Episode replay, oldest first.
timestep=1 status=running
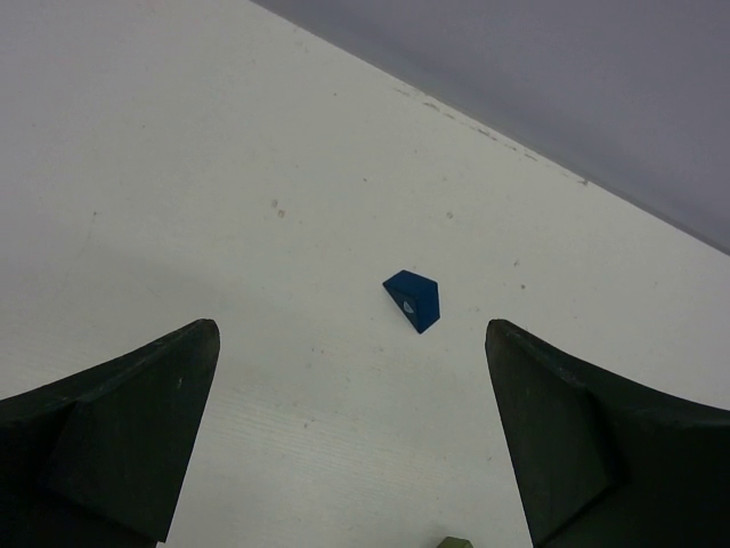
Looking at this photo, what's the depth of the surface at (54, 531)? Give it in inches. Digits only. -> 3.0
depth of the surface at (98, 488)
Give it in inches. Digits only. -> 3.4
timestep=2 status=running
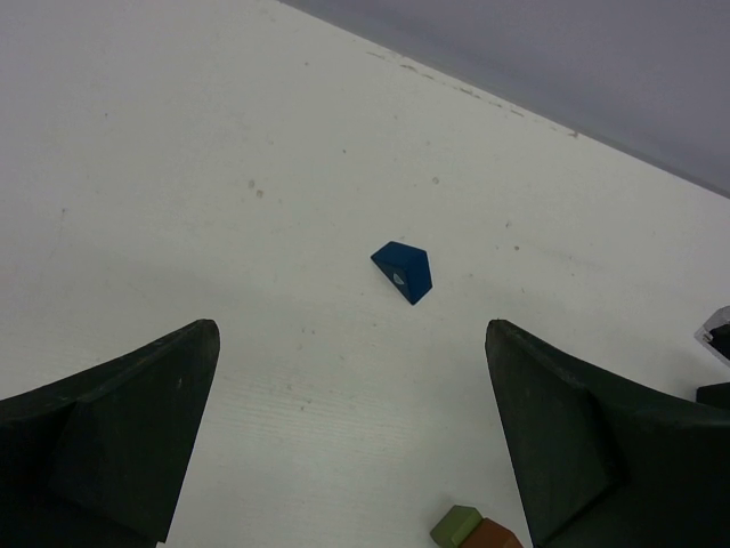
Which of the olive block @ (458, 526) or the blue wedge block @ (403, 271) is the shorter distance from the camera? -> olive block
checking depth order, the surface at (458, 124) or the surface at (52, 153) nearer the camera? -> surface at (52, 153)
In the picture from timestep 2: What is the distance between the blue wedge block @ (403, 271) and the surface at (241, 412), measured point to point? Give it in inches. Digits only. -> 6.5
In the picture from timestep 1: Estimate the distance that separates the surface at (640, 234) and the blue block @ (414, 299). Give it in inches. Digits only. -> 15.6
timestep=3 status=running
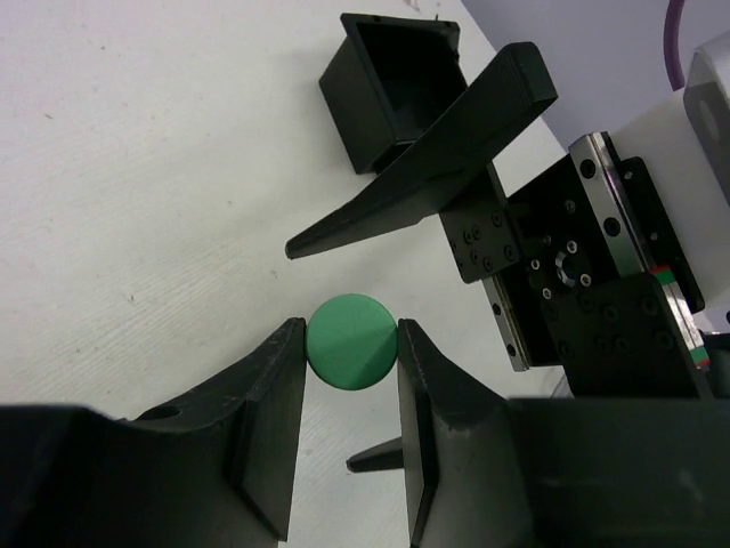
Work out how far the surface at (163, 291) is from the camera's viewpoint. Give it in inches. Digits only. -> 12.0
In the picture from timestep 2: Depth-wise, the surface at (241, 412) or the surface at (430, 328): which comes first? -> surface at (241, 412)
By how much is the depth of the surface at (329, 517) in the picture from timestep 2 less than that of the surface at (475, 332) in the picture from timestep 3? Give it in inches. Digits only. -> 5.3
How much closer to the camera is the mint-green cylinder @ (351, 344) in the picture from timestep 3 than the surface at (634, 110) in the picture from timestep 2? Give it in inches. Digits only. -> 17.6
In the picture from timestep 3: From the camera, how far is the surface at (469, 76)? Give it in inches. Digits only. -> 21.6
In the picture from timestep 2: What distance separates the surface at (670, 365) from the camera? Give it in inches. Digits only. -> 18.7
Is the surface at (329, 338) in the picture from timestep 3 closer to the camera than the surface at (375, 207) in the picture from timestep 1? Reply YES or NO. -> YES
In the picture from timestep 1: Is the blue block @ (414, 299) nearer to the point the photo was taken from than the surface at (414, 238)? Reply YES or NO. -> YES
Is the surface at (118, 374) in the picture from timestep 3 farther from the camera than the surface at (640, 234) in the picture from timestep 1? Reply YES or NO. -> NO
